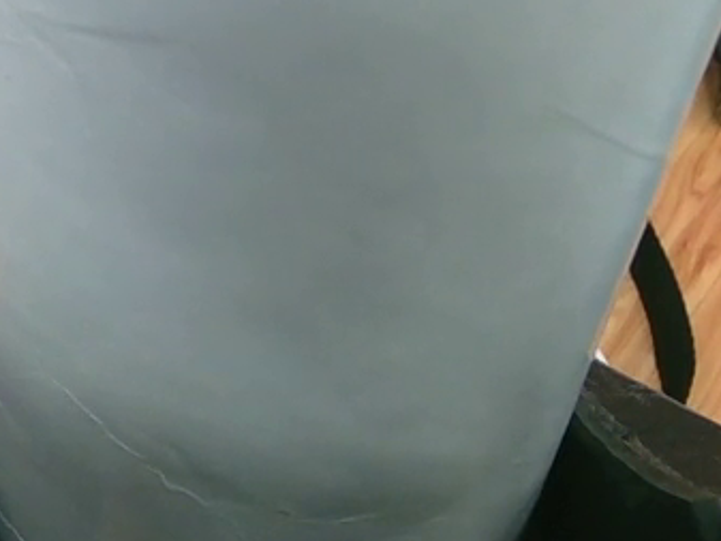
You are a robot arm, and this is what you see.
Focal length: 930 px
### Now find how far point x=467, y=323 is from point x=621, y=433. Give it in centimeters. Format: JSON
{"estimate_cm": 2.7}

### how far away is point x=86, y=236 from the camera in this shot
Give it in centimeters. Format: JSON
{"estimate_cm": 6.7}

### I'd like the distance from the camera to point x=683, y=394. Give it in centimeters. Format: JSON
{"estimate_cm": 33.9}

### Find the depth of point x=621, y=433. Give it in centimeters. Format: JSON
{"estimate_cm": 9.3}

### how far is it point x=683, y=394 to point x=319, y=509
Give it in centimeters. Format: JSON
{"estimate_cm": 28.4}

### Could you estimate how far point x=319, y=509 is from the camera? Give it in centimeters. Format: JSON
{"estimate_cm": 8.1}

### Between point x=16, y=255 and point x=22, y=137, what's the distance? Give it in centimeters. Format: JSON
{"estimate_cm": 1.1}

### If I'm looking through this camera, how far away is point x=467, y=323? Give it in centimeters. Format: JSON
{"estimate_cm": 7.4}

